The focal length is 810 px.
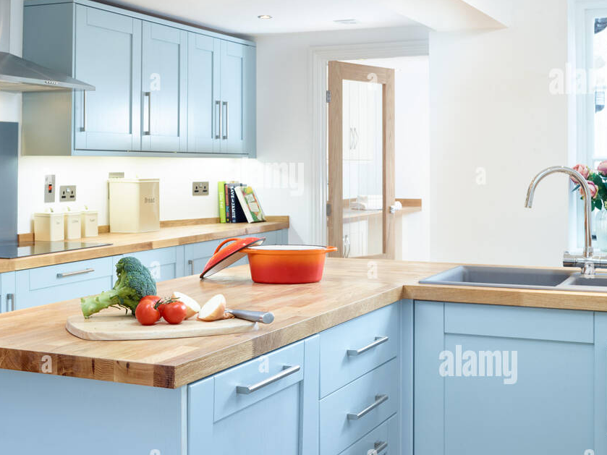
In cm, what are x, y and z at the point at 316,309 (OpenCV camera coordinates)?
(3, 21, 205)

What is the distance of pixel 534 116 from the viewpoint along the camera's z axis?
404cm

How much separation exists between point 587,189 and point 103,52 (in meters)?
2.72

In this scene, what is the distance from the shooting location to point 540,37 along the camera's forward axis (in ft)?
13.1

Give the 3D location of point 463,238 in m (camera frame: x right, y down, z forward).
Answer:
(0.83, 0.06, 4.23)

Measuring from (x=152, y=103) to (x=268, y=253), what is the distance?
249 centimetres

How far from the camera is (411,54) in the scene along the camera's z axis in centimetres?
539

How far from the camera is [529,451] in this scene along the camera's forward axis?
7.99 ft

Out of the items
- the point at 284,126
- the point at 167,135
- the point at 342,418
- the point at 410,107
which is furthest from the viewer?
the point at 410,107

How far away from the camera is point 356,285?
2.50 metres

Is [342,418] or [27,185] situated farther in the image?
[27,185]

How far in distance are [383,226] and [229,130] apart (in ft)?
4.33

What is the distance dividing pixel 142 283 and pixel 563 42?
2872 millimetres

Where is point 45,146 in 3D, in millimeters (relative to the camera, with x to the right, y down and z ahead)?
(-1356, -426, 4189)

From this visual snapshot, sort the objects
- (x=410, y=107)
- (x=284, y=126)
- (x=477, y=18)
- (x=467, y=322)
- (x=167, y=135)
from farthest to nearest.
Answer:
(x=410, y=107) > (x=284, y=126) > (x=167, y=135) > (x=477, y=18) > (x=467, y=322)

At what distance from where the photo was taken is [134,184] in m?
4.78

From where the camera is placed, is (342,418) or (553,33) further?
(553,33)

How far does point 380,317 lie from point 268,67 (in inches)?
145

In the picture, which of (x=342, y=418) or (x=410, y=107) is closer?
(x=342, y=418)

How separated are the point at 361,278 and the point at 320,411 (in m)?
0.73

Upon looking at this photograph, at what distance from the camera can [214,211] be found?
19.2 ft

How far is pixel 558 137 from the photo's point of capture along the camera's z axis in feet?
13.1

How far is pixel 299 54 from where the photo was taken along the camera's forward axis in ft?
18.6
